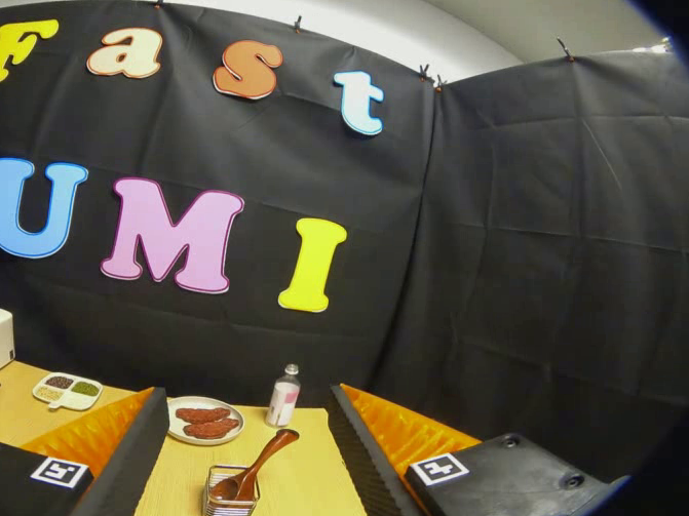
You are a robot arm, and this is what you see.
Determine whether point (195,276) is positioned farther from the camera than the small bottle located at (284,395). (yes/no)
yes
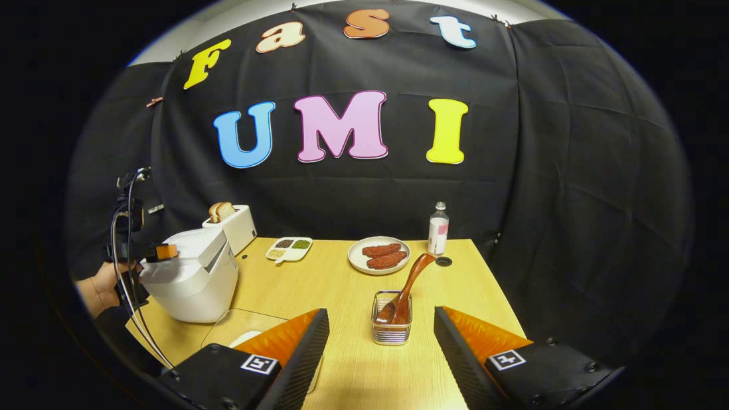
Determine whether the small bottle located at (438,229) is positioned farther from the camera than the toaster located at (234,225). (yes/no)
no
